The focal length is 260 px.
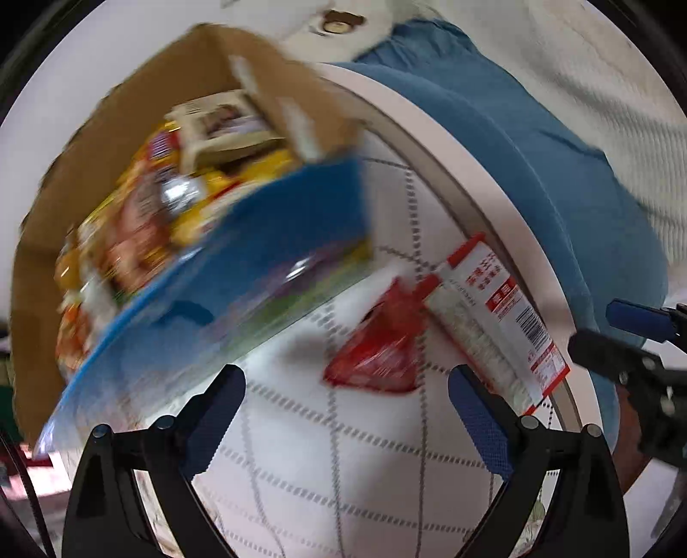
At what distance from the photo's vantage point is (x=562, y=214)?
0.419 meters

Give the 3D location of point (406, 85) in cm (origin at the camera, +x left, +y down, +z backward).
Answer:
(-5.3, -18.1, -17.5)

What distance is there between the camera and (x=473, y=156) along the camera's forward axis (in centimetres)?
15.1

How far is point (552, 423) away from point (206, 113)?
37.9 centimetres

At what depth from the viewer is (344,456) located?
136 millimetres

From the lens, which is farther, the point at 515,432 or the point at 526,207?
the point at 526,207

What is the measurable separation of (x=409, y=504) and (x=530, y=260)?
18.1cm

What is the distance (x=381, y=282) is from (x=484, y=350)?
0.078 meters

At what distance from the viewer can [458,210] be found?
0.487 ft

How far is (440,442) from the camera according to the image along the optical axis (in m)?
0.140

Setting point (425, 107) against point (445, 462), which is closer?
point (445, 462)

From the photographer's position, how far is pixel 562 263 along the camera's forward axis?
15.3 cm

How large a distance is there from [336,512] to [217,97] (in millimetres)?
343

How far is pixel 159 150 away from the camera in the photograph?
5.98 inches

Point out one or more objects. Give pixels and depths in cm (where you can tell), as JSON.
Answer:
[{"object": "small red packet", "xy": [380, 352], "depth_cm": 14.4}, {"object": "tabletop", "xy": [335, 485], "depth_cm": 13.3}, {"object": "cardboard box", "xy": [129, 120]}]

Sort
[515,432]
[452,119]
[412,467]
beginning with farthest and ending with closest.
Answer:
[452,119], [412,467], [515,432]

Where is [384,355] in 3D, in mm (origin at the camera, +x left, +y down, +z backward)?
(-22, 36, -144)

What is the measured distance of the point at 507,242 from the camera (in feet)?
0.470
